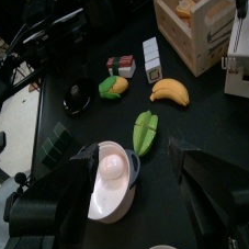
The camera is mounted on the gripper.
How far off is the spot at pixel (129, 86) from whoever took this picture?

The spot at pixel (129, 86) lies at roughly 45.0 centimeters from the camera.

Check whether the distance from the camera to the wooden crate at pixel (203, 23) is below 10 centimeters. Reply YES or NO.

NO

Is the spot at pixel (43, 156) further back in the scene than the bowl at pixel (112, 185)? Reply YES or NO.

YES

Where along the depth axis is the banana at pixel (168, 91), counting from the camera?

The banana at pixel (168, 91) lies at roughly 36.7 centimeters from the camera.

